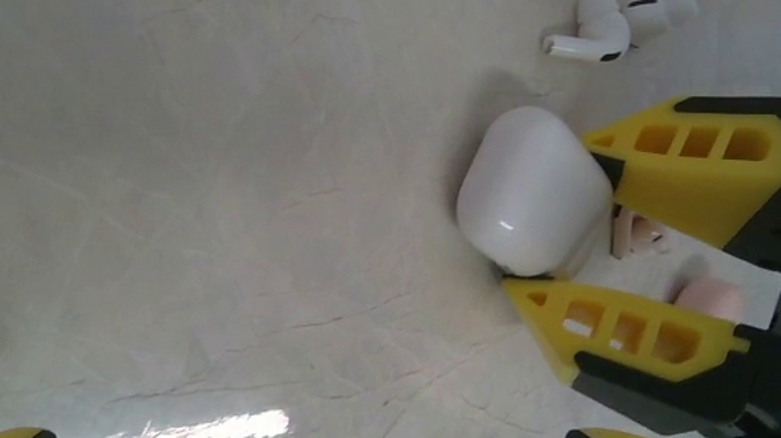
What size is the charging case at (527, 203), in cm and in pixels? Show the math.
Physical size ≈ 4.3 cm
Opposite edges: (491, 259), (574, 133)
Size in the image = sqrt((574 - 491)^2 + (259 - 133)^2) = 151 px
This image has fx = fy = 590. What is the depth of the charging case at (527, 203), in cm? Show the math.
Depth = focal length * physical size / size in the image = 590 * 4.3 / 151 = 16.8 cm
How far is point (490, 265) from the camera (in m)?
0.193
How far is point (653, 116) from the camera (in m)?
0.181
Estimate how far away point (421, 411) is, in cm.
18.5
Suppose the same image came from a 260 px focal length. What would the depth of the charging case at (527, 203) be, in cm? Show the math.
Depth = focal length * physical size / size in the image = 260 * 4.3 / 151 = 7.4 cm
